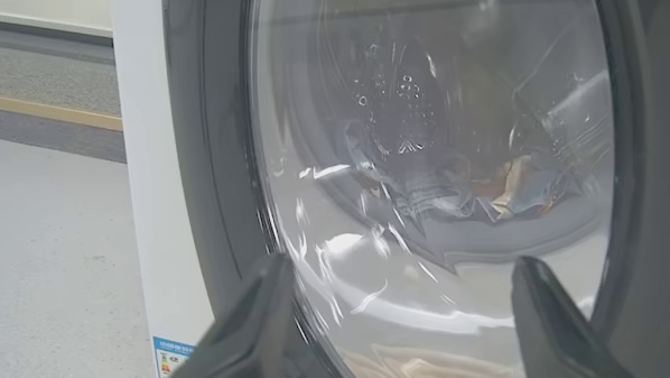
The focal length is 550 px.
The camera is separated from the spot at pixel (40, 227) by 106.4 cm.
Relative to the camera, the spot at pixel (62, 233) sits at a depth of 104.9 cm.
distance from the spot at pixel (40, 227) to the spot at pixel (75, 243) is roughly 9.3 cm
